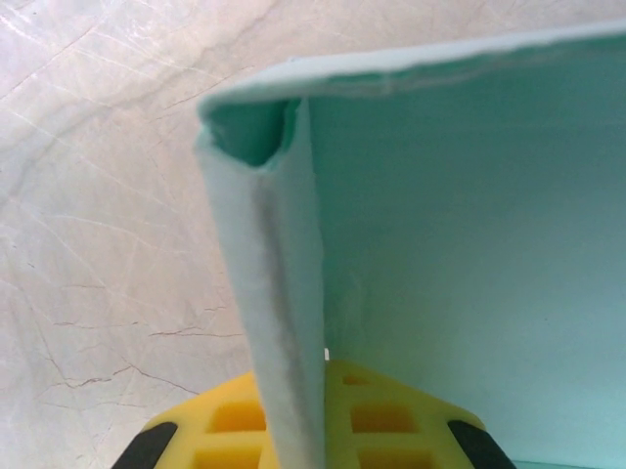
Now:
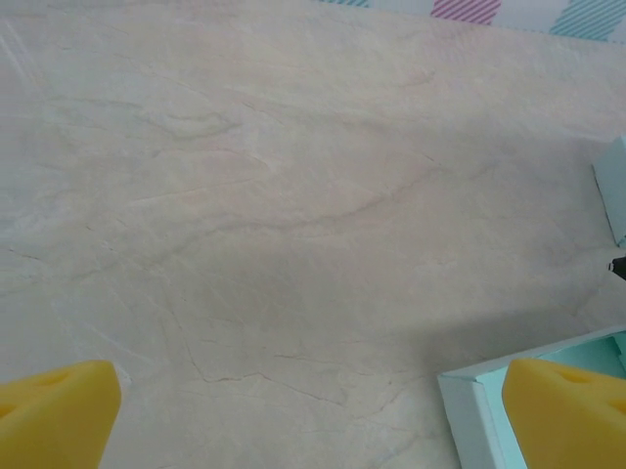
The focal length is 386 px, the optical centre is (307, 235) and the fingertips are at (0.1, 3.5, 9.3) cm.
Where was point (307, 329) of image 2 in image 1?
[196, 278]
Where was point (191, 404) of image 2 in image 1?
[56, 421]
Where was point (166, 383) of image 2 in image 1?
[26, 394]
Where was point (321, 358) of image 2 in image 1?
[221, 328]
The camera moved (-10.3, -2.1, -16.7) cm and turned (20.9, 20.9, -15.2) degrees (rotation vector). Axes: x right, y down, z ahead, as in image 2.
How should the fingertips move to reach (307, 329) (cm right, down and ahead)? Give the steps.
In image 1: (196, 278)
Lens distortion: small
With the camera's turn undone = (196, 278) rotated by (-20.9, -20.9, 15.2) degrees = (-43, 395)
Disparity in x = -43 − 307 = -350 px
Pixels from centre = -43 − 307 = -350 px
Depth = (focal length × move right − pixels from centre × move ahead) ÷ disparity = (386 × (-10.3) − (-350) × (-16.7)) ÷ (-350) = (-3975.8 − 5845) ÷ (-350) = -9820.8 ÷ (-350) = 28.1 cm
Right of the camera = (x − centre x) × depth ÷ focal length = (307 − 307) × 28.1 ÷ 386 = 0.0 cm
Down from the camera = (y − centre y) × depth ÷ focal length = (329 − 235) × 28.1 ÷ 386 = 6.8 cm
From the fingertips = (right, down, depth) − fingertips = (0.0, 6.8, 28.1) − (0.1, 3.5, 9.3) = (-0.1, 3.3, 18.8) cm
Is that point where the fingertips would close? no
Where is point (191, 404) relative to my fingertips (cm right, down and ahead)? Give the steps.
In image 1: (56, 421)
Lens distortion: small
With the camera's turn undone = (56, 421) rotated by (-20.9, -20.9, 15.2) degrees = (-537, 651)
Disparity in x = -537 − 191 = -728 px
Pixels from centre = -537 − 307 = -844 px
Depth = (focal length × move right − pixels from centre × move ahead) ÷ disparity = (386 × (-10.3) − (-844) × (-16.7)) ÷ (-728) = (-3975.8 − 14094.8) ÷ (-728) = -18070.6 ÷ (-728) = 24.8 cm
Right of the camera ≈ -7.6 cm
Down from the camera ≈ 11.0 cm
From the fingertips = (right, down, depth) − fingertips = (-7.6, 11.0, 24.8) − (0.1, 3.5, 9.3) = (-7.7, 7.5, 15.5) cm
Is that point where the fingertips would close? no
